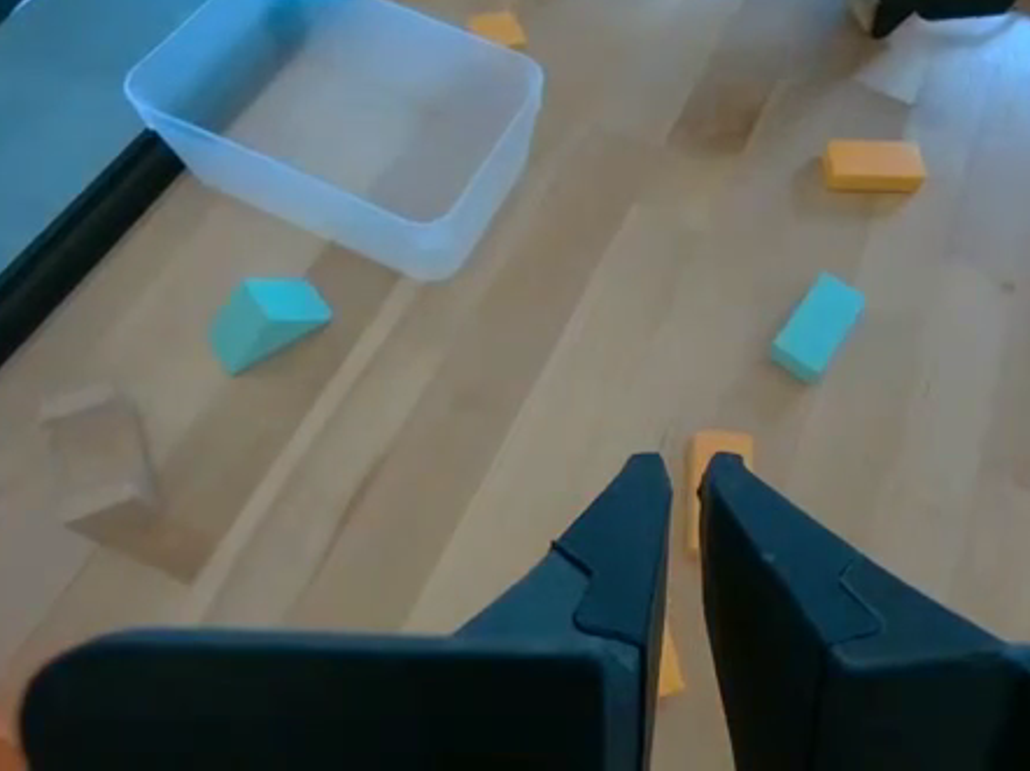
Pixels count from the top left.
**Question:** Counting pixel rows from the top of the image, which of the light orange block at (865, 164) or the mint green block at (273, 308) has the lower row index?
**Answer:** the light orange block

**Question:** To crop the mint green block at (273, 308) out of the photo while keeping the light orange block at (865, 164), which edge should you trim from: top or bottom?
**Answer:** bottom

